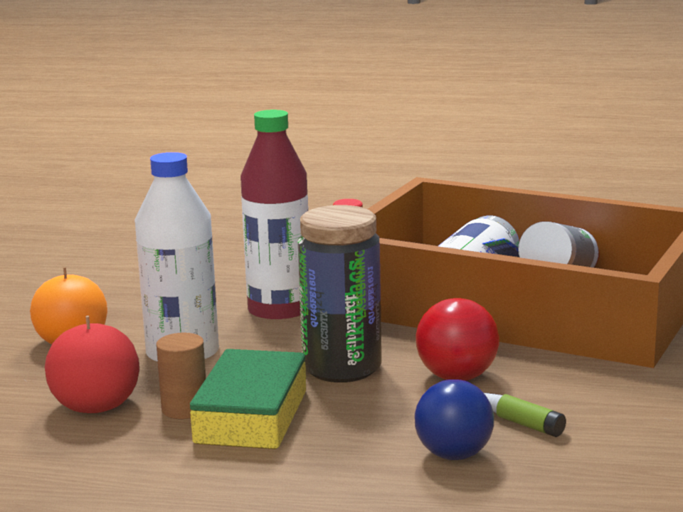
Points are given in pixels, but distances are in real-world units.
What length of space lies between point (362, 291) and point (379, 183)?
564mm

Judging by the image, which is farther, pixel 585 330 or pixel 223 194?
pixel 223 194

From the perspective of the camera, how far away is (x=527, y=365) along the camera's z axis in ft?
3.561

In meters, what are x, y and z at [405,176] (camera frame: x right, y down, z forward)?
(0.079, -0.097, 1.613)

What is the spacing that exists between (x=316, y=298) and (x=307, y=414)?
0.092 m

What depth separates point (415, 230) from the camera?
1329 mm

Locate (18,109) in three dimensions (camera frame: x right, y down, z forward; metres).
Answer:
(-0.494, -0.223, 2.006)

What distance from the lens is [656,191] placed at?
1.529m

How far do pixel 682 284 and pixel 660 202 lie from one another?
372mm

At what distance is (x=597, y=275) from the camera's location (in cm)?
107.1

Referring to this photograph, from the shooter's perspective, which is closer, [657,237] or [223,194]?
[657,237]

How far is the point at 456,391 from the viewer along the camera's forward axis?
91.7 centimetres

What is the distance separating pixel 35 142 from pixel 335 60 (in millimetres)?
659

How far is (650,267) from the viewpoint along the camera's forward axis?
124.8cm

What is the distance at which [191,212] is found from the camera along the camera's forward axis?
107.5 centimetres

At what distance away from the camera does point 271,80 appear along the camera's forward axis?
2161mm

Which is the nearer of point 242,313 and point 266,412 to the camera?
point 266,412
